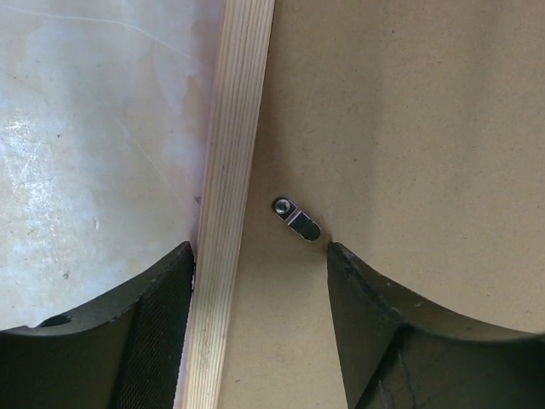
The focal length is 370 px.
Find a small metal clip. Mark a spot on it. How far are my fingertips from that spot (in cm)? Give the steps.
Where the fingertips would meet: at (260, 252), depth ≈ 14.9 cm
Small metal clip: at (285, 209), depth ≈ 14.7 cm
Ahead = object depth − fingertip depth = 14.7 − 14.9 = -0.2 cm
Right of the fingertips ≈ 1.0 cm
Down from the fingertips ≈ -1.7 cm
Distance = √(ahead² + right² + down²) = √((-0.2)² + 1.0² + (-1.7)²) = 2.0 cm
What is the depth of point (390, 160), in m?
0.147
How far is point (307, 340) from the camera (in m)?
0.171
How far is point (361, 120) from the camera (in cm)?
14.1
